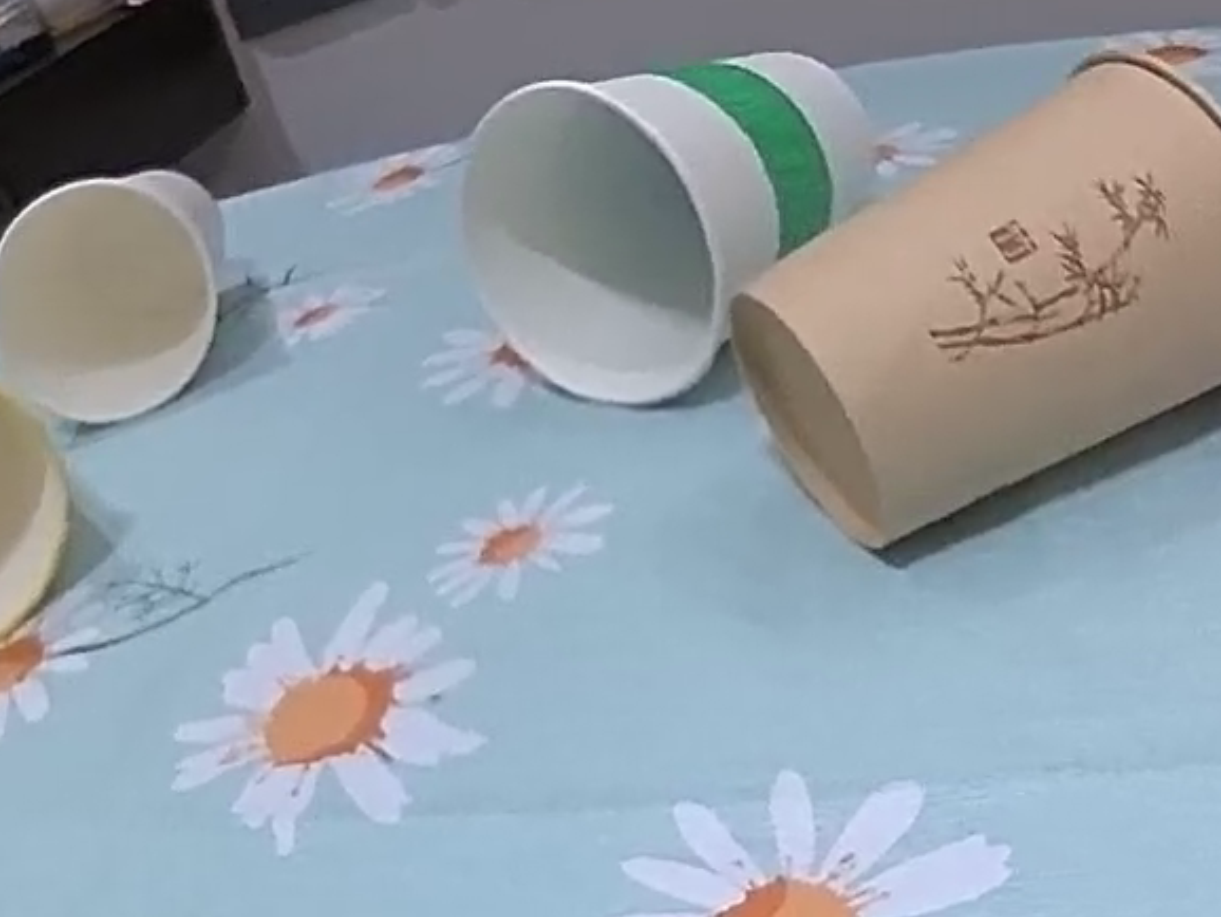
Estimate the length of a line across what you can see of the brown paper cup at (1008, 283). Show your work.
Real size ≈ 5.5 cm
Endpoints: (947, 162), (1090, 447)
Size in the image = √((1090 − 947)² + (447 − 162)²) = 319 px
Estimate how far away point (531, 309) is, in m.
0.301
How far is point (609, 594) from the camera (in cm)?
23.7
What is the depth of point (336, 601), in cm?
25.5
